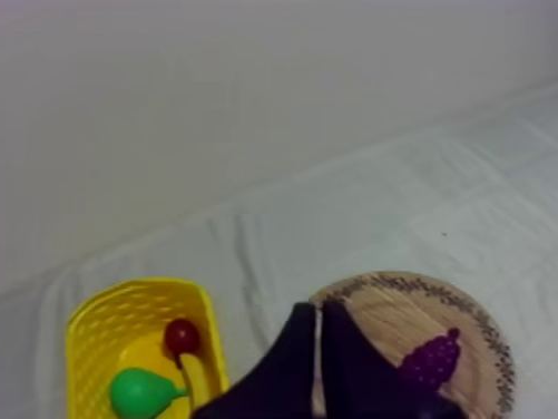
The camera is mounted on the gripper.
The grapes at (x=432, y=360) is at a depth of 0.499 metres.
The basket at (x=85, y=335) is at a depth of 0.486 metres.
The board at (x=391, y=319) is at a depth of 0.567 metres.
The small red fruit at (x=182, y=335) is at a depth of 0.531 metres.
